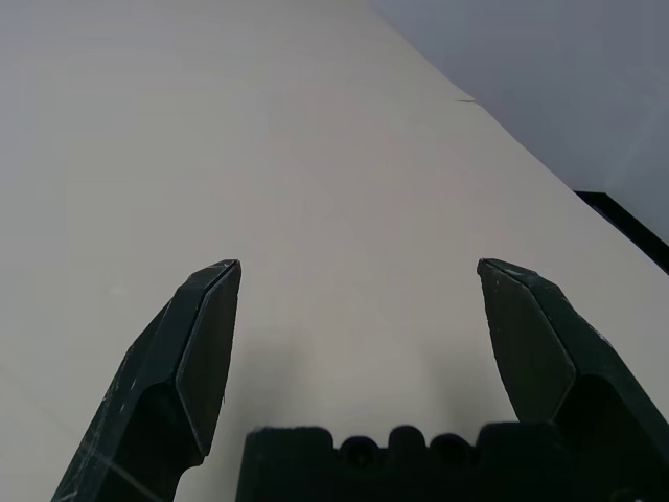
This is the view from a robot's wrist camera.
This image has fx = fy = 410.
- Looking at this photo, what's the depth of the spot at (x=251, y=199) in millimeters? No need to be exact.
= 238
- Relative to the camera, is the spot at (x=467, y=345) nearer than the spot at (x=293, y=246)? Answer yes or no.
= Yes
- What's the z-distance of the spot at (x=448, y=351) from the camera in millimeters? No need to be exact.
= 174
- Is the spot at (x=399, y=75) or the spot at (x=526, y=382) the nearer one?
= spot at (x=526, y=382)
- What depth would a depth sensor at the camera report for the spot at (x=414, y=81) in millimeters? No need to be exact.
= 456
